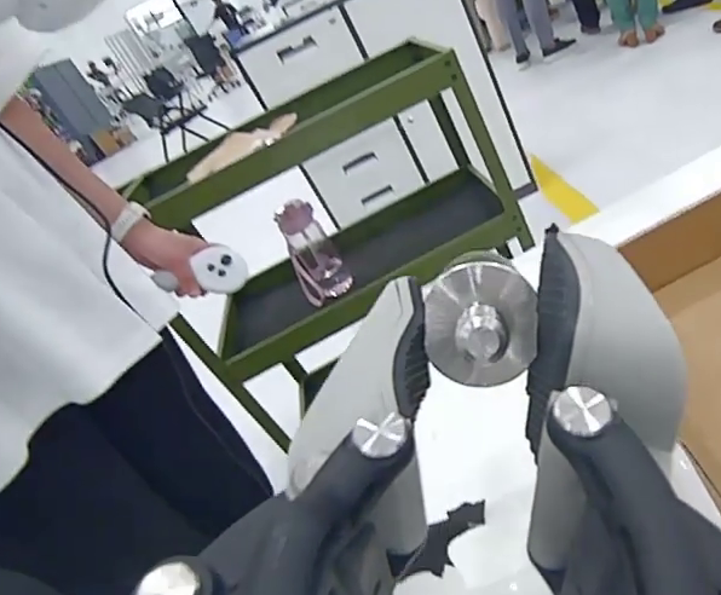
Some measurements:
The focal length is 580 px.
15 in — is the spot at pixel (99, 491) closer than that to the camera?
no
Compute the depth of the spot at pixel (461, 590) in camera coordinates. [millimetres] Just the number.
397
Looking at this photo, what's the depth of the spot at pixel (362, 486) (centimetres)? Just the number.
8.5
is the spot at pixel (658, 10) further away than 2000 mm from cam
yes
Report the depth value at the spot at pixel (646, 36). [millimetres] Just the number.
2917
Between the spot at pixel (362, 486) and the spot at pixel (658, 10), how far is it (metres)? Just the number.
3.538
